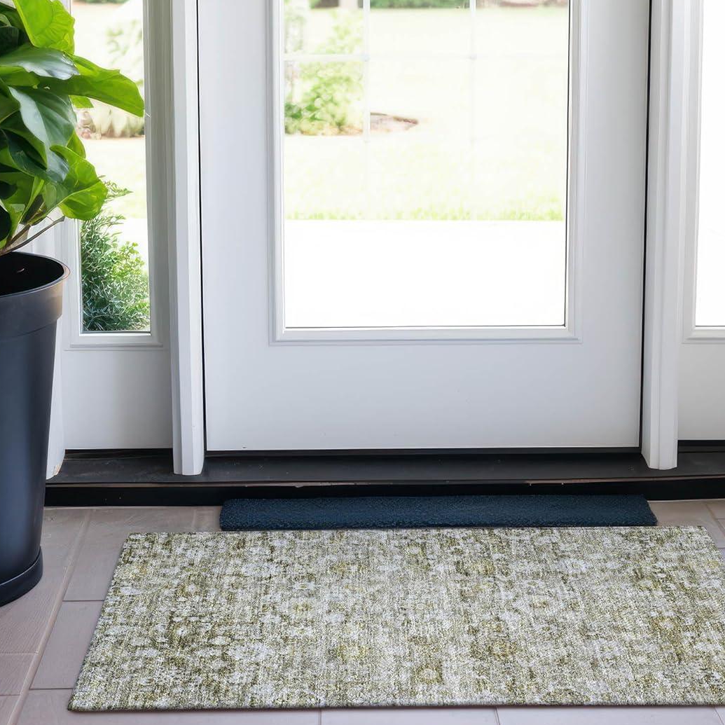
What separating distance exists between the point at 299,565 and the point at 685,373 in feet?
3.19

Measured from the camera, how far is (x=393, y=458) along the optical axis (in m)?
2.57

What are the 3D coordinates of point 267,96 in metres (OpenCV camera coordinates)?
(-0.19, -0.54, 2.43)

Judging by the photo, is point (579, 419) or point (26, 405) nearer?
point (26, 405)

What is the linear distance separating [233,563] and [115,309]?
2.23 ft

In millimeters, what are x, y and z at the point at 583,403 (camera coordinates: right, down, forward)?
(472, 87, 2554)

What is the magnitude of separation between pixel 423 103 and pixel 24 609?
124cm

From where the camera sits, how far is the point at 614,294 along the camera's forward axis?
250 cm

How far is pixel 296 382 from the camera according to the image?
2552 mm

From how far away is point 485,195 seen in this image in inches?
98.1

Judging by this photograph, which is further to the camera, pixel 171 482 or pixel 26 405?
pixel 171 482

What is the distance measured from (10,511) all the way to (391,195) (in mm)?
995

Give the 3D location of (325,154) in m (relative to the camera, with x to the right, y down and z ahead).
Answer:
(-0.08, -0.43, 2.47)

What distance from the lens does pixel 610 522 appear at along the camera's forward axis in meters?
2.30

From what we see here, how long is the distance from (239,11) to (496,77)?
1.75 feet

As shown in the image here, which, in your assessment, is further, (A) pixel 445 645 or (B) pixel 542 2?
(B) pixel 542 2

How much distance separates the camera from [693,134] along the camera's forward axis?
2460 millimetres

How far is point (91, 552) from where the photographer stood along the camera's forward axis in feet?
7.31

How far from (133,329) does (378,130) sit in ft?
2.17

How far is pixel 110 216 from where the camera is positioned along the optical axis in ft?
8.24

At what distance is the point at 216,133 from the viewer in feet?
8.03
